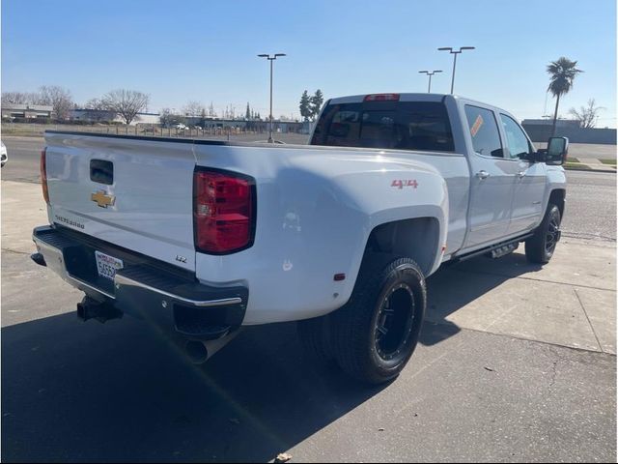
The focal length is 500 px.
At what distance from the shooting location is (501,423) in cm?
298

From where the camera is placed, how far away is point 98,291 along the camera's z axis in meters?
3.12

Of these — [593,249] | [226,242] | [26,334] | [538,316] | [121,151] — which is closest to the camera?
[226,242]

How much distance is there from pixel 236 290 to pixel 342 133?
10.6 feet

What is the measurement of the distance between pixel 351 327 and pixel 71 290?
3.35 m

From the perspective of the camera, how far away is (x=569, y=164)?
30.2 m

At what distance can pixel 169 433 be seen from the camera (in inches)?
110

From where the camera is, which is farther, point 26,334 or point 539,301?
point 539,301

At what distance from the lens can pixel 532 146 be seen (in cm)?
590

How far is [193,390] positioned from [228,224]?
4.55 feet

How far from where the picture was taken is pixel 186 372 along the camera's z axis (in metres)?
3.49

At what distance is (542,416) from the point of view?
10.1 ft

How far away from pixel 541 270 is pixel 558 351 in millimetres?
2717

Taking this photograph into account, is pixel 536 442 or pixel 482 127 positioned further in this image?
pixel 482 127

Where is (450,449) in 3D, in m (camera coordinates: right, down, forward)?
(0.77, 1.18, 2.72)

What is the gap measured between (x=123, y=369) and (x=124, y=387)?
253mm

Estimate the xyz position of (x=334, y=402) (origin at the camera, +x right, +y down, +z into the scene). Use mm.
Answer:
(161, 1075, 3166)

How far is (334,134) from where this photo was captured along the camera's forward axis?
543 cm

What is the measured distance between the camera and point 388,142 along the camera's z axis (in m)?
4.92

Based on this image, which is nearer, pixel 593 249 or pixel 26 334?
pixel 26 334

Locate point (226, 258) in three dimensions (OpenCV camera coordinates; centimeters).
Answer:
(-41, 13, 249)

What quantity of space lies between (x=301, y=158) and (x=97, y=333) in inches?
99.1

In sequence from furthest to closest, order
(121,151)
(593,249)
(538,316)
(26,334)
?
(593,249)
(538,316)
(26,334)
(121,151)
